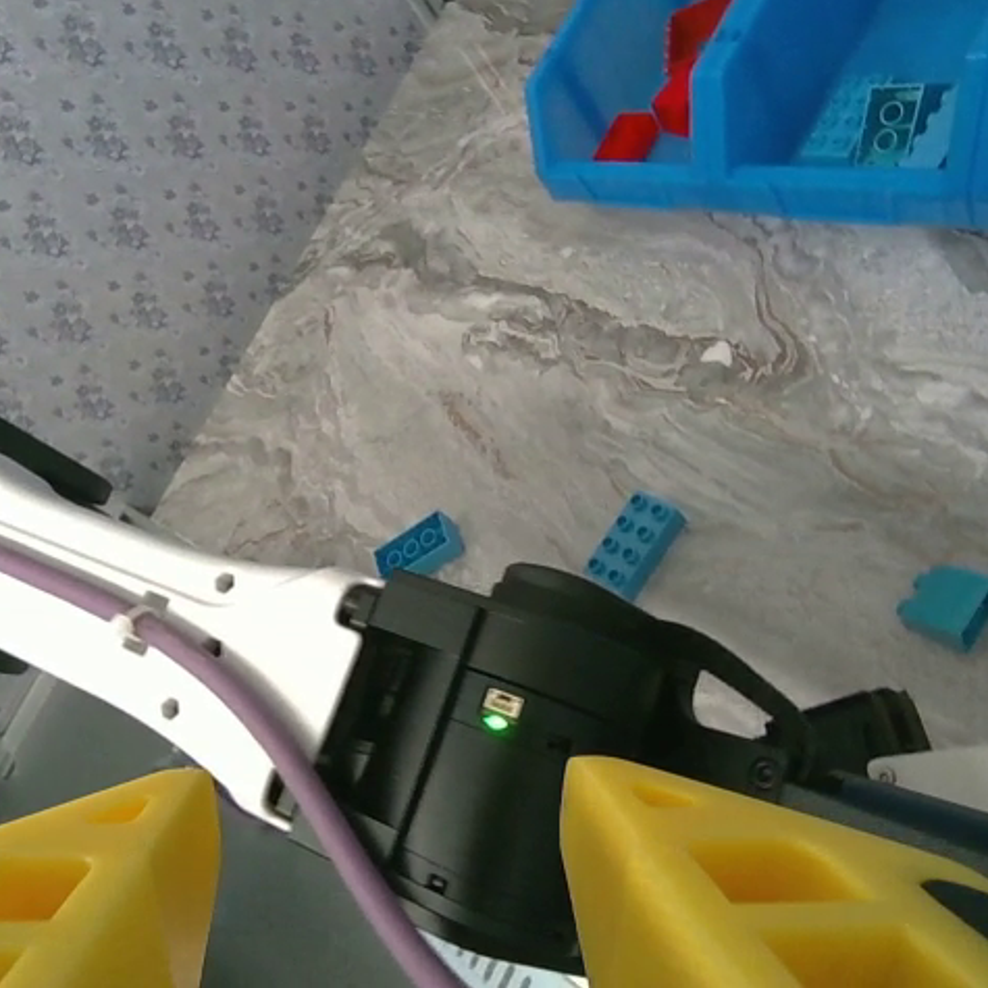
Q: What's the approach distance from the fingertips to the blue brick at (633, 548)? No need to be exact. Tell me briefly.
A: The blue brick at (633, 548) is 0.37 metres ahead.
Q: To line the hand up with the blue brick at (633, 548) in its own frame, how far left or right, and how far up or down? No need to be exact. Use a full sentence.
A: Move the gripper 0.16 metres to the right and 0.17 metres down.
